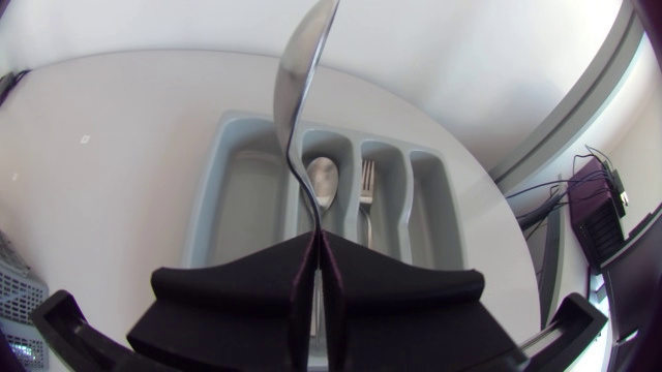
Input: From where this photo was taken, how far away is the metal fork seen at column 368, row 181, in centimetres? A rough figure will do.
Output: 29 centimetres.
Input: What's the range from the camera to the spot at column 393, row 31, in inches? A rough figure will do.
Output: 15 inches.
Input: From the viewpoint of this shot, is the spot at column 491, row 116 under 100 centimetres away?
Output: Yes.
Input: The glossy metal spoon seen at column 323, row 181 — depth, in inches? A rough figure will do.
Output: 10 inches.
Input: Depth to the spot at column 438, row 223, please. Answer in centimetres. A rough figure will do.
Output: 27 centimetres.
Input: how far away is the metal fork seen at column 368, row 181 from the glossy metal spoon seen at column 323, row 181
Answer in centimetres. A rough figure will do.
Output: 6 centimetres.
